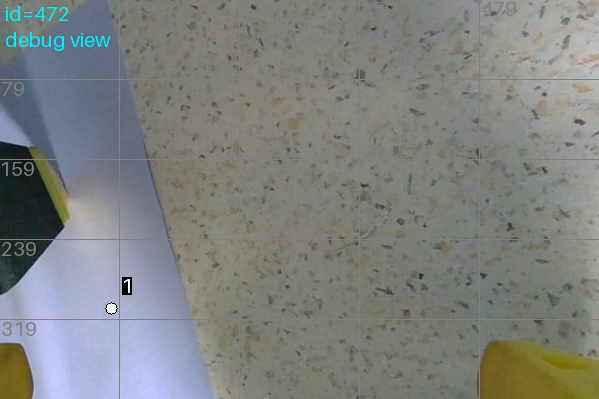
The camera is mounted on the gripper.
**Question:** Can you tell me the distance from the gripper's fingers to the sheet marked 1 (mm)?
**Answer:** The distance from the fingertips to the sheet marked 1 is 135 mm.

